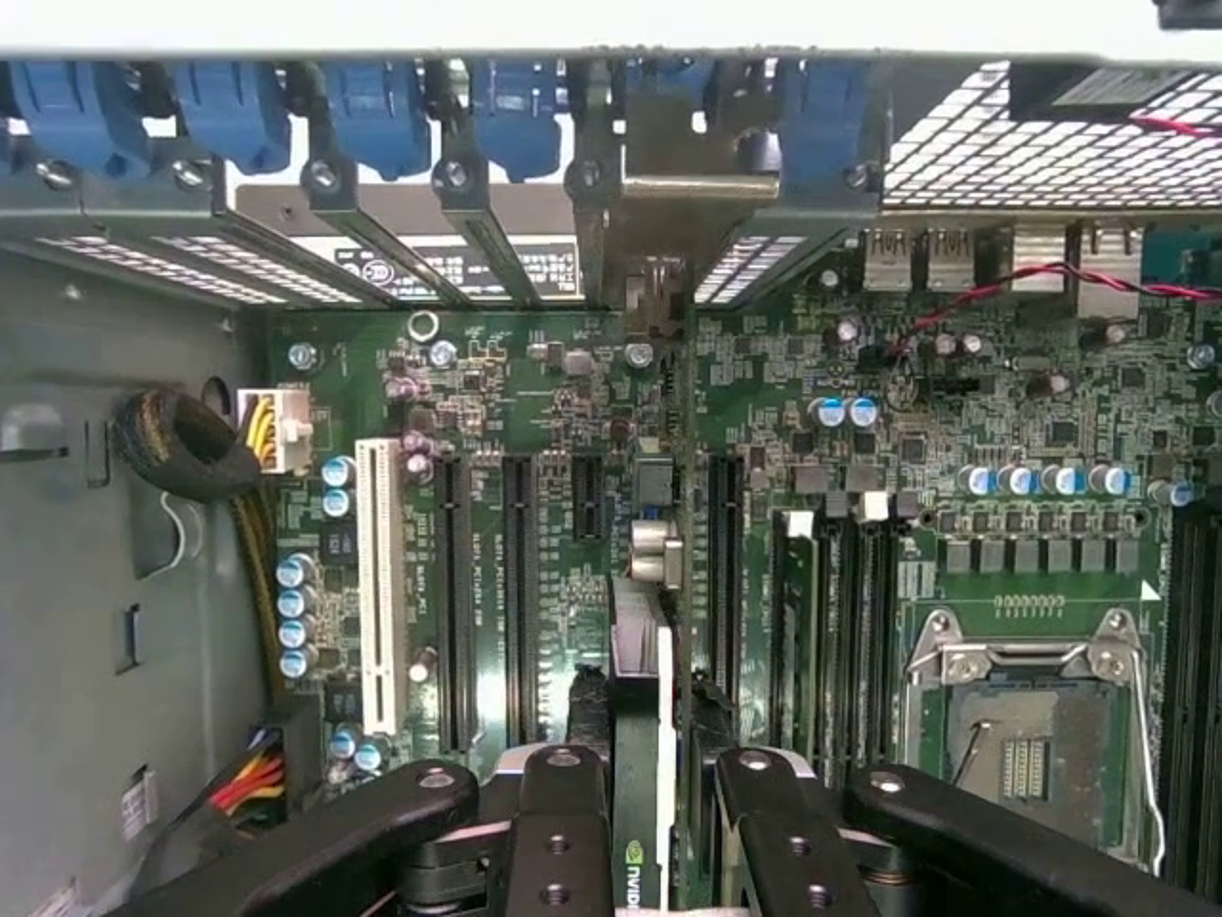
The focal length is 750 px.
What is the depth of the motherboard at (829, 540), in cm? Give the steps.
Actual span ~ 27.6 cm
Opposite edges: (280, 490), (1172, 572)
Apparent span = sqrt((1172 - 280)**2 + (572 - 490)**2) = 896 px
Depth = focal length * actual span / apparent span = 750 * 27.6 / 896 = 23.1 cm
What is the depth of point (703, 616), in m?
0.229
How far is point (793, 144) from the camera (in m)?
0.105
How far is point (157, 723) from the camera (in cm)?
18.1
